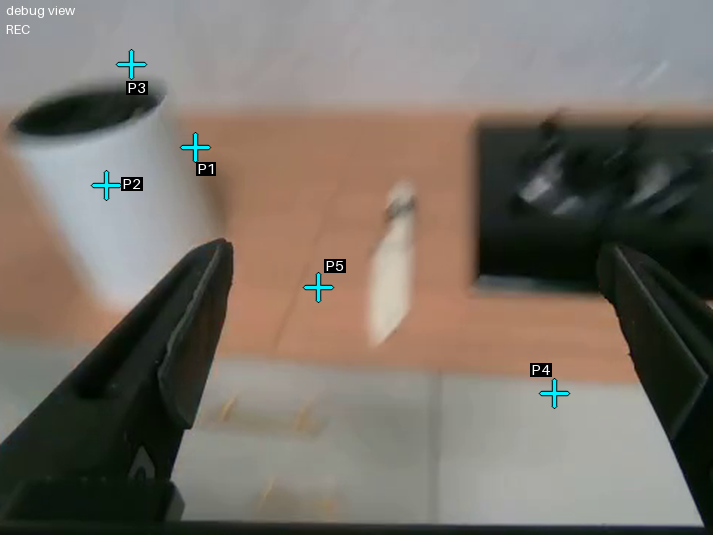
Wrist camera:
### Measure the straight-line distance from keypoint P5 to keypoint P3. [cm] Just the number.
69.0

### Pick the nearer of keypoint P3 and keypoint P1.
keypoint P1

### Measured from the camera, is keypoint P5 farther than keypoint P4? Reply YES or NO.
YES.

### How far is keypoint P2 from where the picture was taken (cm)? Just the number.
45.0

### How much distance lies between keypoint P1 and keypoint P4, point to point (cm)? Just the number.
63.7

